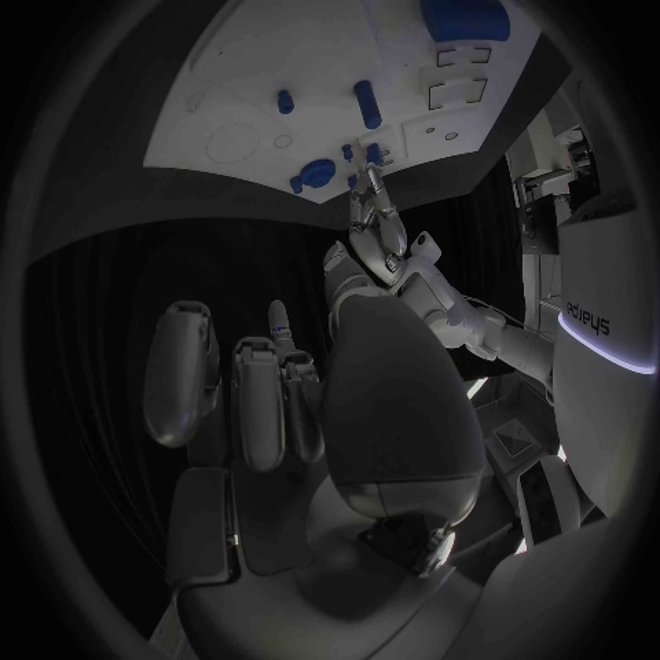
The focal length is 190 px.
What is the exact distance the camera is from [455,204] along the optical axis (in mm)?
1055

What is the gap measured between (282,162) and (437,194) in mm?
579

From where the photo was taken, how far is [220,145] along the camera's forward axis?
0.15 m

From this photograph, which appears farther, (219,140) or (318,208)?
(318,208)

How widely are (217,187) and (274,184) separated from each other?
9.9 centimetres

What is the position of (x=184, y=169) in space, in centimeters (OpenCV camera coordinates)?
(-17.2, -15.6, 15.2)

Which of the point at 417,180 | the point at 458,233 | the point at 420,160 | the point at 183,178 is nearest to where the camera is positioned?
the point at 183,178

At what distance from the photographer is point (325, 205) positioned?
1.536 ft

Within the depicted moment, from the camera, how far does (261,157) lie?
198 mm

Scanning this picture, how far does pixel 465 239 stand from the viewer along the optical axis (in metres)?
1.10

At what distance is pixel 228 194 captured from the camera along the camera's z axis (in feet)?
0.84

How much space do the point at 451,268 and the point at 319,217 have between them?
3.821 feet

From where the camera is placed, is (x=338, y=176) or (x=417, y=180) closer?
(x=338, y=176)

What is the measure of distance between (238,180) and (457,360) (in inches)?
60.14

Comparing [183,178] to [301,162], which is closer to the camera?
[183,178]

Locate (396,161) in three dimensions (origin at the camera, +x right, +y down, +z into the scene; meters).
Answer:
(0.135, -0.254, 0.279)

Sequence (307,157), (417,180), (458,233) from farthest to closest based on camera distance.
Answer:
(458,233), (417,180), (307,157)

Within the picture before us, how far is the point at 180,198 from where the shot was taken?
0.20 metres

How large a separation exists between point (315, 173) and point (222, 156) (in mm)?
149

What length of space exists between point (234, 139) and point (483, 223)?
63.59 inches

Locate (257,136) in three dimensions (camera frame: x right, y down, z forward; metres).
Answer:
(-0.078, -0.178, 0.159)

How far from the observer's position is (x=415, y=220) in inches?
45.25

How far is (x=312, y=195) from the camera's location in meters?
0.38
